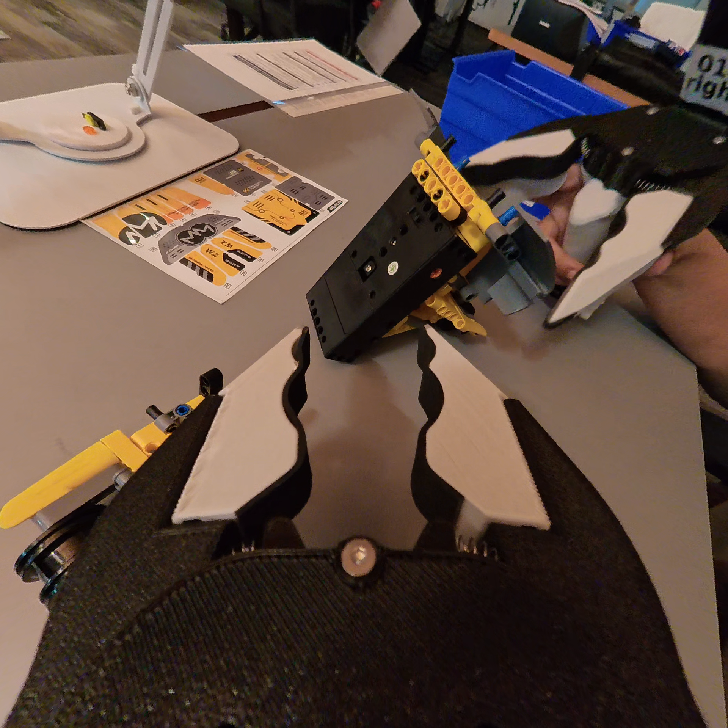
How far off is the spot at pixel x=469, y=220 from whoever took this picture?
0.147 m, roughly.
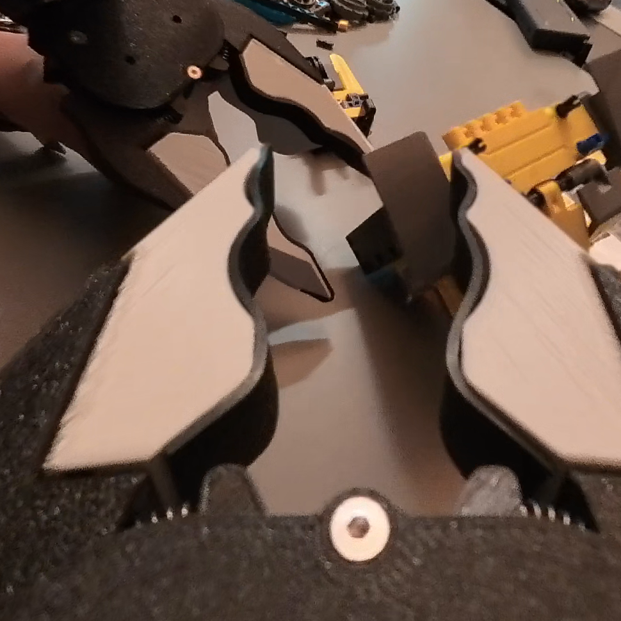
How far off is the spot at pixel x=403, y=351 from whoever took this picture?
0.253 m, roughly.
